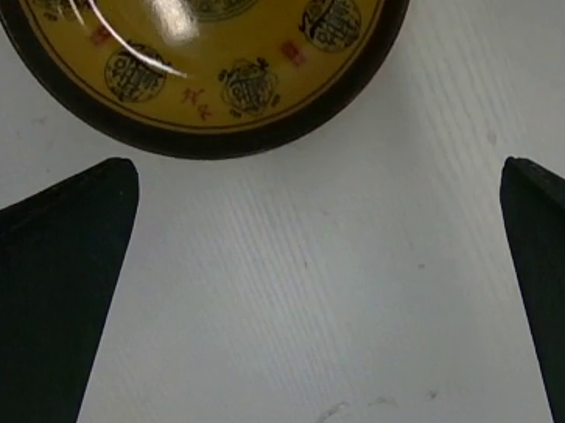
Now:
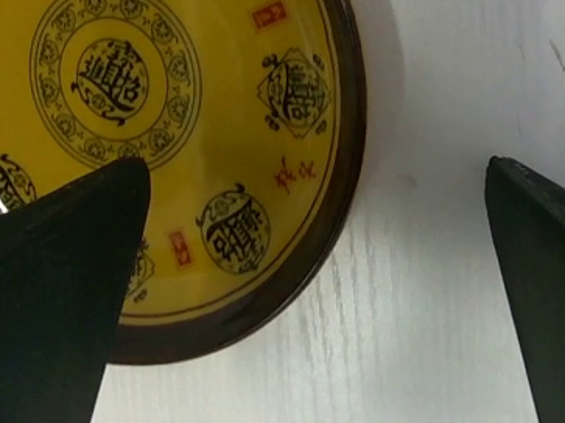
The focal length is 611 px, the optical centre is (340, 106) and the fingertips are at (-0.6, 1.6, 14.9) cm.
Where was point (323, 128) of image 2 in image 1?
out of view
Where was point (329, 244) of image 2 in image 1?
out of view
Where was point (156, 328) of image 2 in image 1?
[295, 114]
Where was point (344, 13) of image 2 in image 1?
out of view
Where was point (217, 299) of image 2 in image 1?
[334, 73]
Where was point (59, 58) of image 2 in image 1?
out of view
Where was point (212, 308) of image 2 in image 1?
[334, 80]
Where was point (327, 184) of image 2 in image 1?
out of view
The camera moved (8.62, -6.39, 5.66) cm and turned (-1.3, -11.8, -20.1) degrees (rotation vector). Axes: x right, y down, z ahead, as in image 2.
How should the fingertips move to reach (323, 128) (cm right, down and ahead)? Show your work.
Match in image 1: out of view, so can't triangulate
Depth ≈ 15.8 cm
Right of the camera = (x − centre x) × depth ÷ focal length = (323 − 340) × 15.8 ÷ 611 = -0.4 cm
Down from the camera = (y − centre y) × depth ÷ focal length = (128 − 106) × 15.8 ÷ 611 = 0.6 cm
Offset = (right, down, depth) − fingertips = (-0.4, 0.6, 15.8) − (-0.6, 1.6, 14.9) = (0.2, -1.0, 0.9) cm
Between the fingers? maybe
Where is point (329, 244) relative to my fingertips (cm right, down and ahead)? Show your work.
Match in image 1: out of view, so can't triangulate
Depth ≈ 15.5 cm
Right of the camera = (x − centre x) × depth ÷ focal length = (329 − 340) × 15.5 ÷ 611 = -0.3 cm
Down from the camera = (y − centre y) × depth ÷ focal length = (244 − 106) × 15.5 ÷ 611 = 3.5 cm
Offset = (right, down, depth) − fingertips = (-0.3, 3.5, 15.5) − (-0.6, 1.6, 14.9) = (0.3, 1.9, 0.6) cm
Between the fingers? maybe
